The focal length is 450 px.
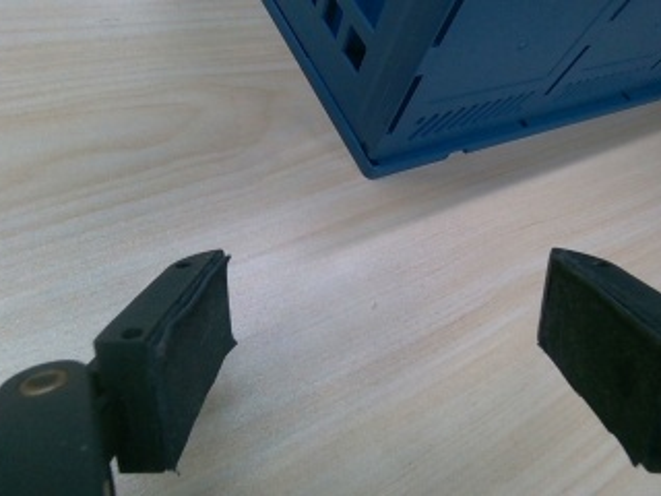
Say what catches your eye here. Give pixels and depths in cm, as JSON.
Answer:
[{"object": "table", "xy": [58, 122], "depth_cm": 14.7}]

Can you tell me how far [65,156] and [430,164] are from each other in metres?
0.130

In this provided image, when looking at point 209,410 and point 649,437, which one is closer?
point 649,437

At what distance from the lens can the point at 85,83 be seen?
0.156 metres

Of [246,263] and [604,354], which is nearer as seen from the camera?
[604,354]

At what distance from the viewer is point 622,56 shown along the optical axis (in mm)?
191

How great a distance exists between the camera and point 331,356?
135 millimetres

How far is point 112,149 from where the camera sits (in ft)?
0.482

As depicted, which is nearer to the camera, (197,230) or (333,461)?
(333,461)

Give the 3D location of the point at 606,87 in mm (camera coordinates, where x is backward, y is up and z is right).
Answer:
(-214, 78, 135)

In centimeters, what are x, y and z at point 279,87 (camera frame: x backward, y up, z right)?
(-17.9, 6.4, -2.0)

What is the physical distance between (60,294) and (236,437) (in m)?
0.062

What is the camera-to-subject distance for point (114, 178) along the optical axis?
0.143m

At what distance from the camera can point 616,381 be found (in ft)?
0.239

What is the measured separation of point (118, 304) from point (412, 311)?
0.293 feet

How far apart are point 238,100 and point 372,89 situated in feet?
0.175

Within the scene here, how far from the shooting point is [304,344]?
134mm

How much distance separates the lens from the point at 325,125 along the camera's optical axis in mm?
176
